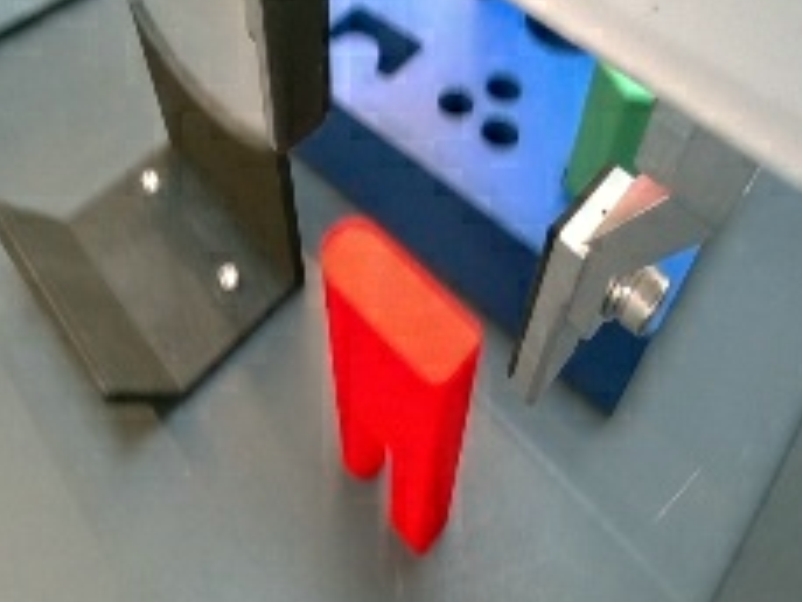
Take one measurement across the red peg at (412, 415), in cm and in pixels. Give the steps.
True size ≈ 10.1 cm
Edge pixels: (396, 245), (425, 548)
Size in pixels = √((425 - 396)² + (548 - 245)²) = 304 px
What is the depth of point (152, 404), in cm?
26.0
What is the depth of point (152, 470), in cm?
24.5
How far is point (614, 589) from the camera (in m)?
0.218
